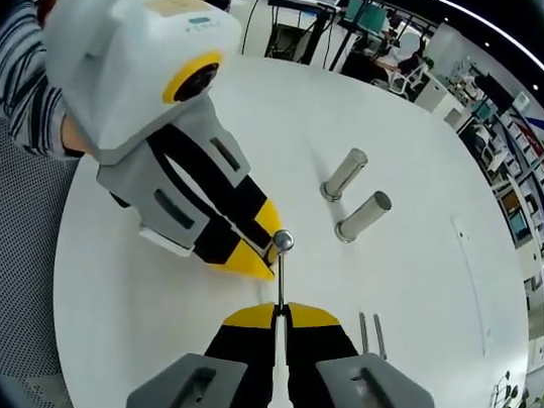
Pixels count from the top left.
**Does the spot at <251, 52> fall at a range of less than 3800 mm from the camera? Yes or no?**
Yes

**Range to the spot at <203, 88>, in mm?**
77

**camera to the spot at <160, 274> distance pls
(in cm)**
15.0

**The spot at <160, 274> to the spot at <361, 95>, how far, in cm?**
53.1

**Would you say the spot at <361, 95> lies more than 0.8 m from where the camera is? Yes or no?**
No

